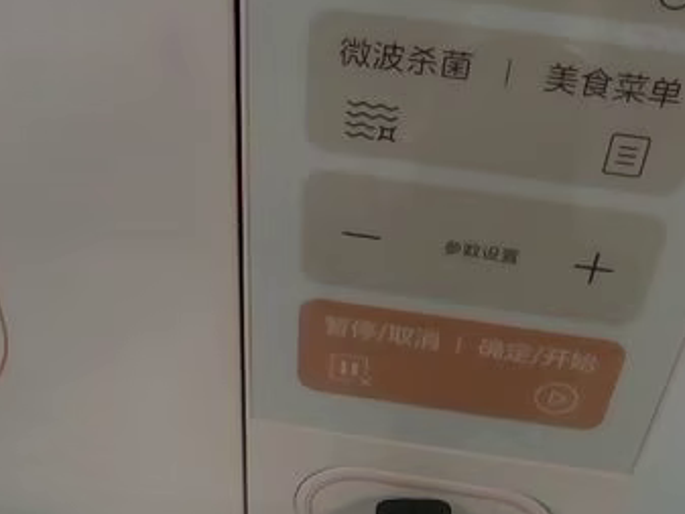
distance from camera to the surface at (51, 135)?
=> 13.4 centimetres
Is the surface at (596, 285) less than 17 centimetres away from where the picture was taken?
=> yes
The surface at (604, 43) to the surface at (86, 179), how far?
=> 8.7 centimetres
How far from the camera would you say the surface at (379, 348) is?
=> 14.8 centimetres
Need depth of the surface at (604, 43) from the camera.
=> 10.9 centimetres
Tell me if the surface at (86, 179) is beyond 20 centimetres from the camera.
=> no
